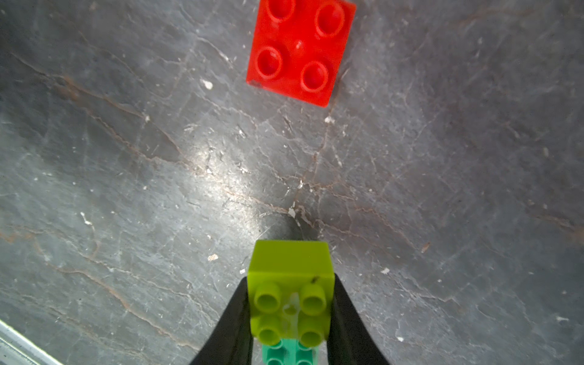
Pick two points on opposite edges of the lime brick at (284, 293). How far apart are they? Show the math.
Real span ≈ 3.2 cm
Edges: (248, 292), (332, 295)
Span in pixels = √((332 − 248)² + (295 − 292)²) = 84 px
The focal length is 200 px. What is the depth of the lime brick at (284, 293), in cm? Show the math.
Distance from the camera = focal length × real span ÷ span in pixels = 200 × 3.2 ÷ 84 = 7.6 cm
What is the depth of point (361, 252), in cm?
11.6
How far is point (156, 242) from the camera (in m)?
0.119
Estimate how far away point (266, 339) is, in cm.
8.1
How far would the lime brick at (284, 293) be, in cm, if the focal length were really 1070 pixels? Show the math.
Distance from the camera = focal length × real span ÷ span in pixels = 1070 × 3.2 ÷ 84 = 40.8 cm
